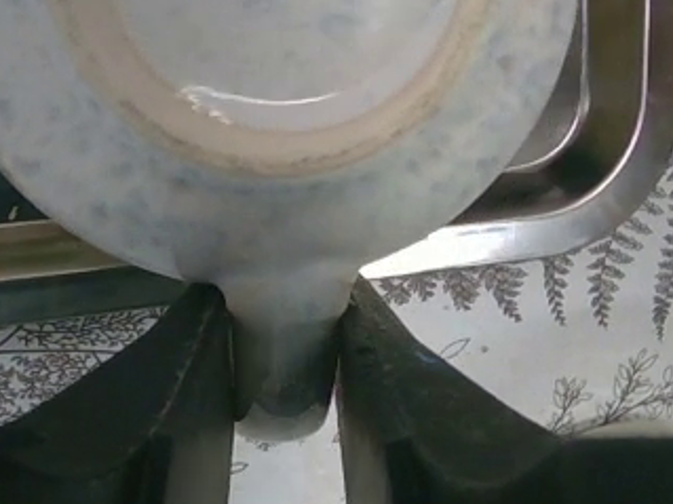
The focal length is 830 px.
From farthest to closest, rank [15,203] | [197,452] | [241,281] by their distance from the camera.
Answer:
1. [15,203]
2. [241,281]
3. [197,452]

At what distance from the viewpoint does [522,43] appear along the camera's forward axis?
0.115 meters

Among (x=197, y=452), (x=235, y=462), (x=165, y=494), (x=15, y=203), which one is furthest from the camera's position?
(x=235, y=462)

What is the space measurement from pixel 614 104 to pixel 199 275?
12.5 centimetres

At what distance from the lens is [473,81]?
113mm

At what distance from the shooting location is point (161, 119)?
10.7cm

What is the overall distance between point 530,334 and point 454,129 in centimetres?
11.7

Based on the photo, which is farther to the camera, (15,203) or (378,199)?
(15,203)

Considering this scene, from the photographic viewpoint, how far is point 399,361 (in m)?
0.101

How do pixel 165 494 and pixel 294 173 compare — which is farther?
pixel 294 173

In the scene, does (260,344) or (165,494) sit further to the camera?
(260,344)

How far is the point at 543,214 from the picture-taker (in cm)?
20.1

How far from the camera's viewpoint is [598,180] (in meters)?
0.202

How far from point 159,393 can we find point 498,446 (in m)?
0.036

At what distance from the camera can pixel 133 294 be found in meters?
0.181

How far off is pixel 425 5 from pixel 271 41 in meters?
0.021

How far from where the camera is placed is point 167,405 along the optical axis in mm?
86

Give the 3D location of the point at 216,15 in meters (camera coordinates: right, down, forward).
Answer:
(-0.015, -0.030, 0.103)

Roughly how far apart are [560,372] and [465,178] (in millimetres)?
121

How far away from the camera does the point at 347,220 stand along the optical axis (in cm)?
11.7

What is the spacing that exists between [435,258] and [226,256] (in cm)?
8.6

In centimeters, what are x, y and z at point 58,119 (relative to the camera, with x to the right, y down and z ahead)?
(-3.7, -1.8, 10.7)

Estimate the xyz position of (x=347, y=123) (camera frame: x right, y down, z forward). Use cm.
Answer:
(0.1, -1.7, 10.9)
